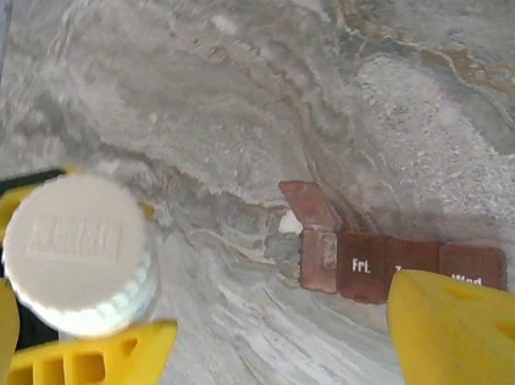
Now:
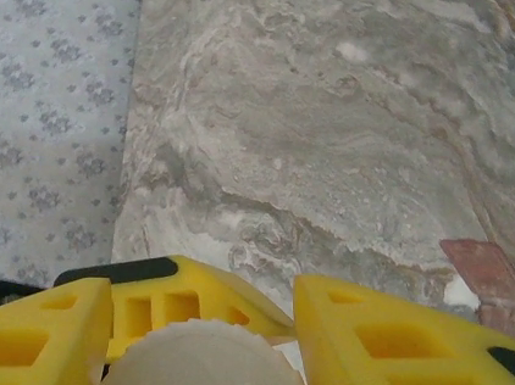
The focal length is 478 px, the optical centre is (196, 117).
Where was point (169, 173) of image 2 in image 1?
[46, 122]
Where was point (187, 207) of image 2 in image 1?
[64, 155]
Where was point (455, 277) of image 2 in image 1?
[288, 211]
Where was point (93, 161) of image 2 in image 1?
out of view
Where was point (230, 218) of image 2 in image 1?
[106, 166]
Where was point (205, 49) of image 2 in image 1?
[89, 5]
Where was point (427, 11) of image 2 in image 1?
out of view
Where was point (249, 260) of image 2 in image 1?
hidden
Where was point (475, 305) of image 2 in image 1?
[299, 230]
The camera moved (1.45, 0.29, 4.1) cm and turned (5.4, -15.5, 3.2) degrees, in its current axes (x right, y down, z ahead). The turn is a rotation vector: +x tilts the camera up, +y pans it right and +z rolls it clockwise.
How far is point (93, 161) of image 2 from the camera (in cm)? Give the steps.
Match in image 1: out of view, so can't triangulate
Estimated depth ≈ 76.1 cm
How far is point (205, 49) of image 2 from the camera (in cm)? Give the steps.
Match in image 1: (89, 5)
Lens distortion: small
Corrected for the turn = (89, 5) rotated by (-5.4, 15.5, -3.2) degrees = (216, 56)
Shift in x = 216 - 205 = 11 px
Pixels from centre = 216 - 196 = 20 px
Depth = (focal length × move right - pixels from centre × move ahead) / shift = (478 × 1.45 - 20 × 4.1) / 11 = (693.1 - 82) / 11 = 611.1 / 11 = 55.6 cm
